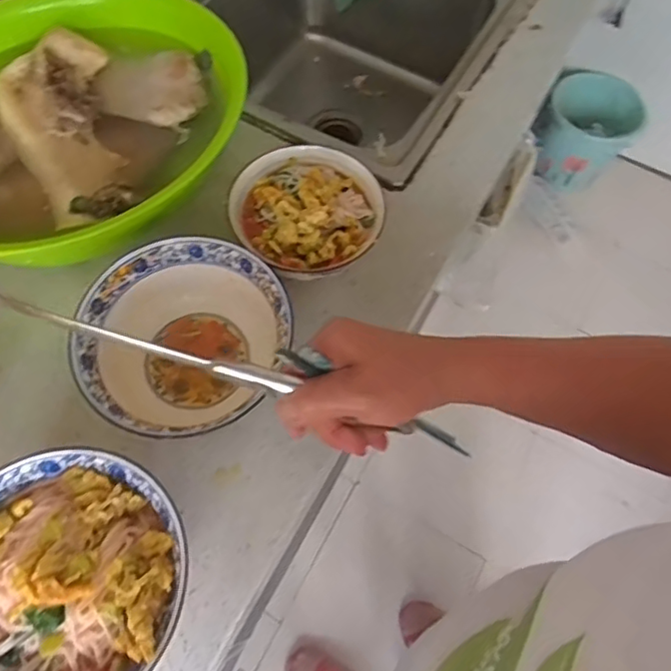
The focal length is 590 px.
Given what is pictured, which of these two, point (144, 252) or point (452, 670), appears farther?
point (144, 252)

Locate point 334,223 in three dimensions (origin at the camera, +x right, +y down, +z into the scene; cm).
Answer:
(-0.1, -10.6, 54.2)

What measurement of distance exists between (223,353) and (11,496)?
0.642 ft

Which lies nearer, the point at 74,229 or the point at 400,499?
the point at 74,229

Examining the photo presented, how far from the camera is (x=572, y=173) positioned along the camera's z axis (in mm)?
1479

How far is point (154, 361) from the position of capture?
54.1 centimetres

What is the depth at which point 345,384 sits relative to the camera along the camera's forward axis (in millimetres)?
342

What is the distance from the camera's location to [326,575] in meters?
1.194

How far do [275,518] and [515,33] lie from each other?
66.7 centimetres

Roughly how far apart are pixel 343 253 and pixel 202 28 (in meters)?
0.286

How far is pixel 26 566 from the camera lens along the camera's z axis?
39.3cm

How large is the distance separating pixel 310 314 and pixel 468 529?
0.787 metres

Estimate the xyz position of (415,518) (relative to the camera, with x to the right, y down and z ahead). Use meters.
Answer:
(0.161, 0.363, 1.205)

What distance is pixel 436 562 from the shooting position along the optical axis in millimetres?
1190

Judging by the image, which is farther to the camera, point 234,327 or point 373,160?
point 373,160

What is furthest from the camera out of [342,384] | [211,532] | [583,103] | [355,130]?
[583,103]

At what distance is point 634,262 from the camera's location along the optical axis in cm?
146.4

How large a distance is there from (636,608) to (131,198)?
0.486 m

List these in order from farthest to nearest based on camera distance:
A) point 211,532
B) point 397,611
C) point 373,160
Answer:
point 397,611 → point 373,160 → point 211,532

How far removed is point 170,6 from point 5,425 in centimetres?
43.2

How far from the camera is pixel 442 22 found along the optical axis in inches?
33.41

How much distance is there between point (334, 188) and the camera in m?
0.548

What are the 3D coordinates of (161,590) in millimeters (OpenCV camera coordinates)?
(-115, 167, 404)
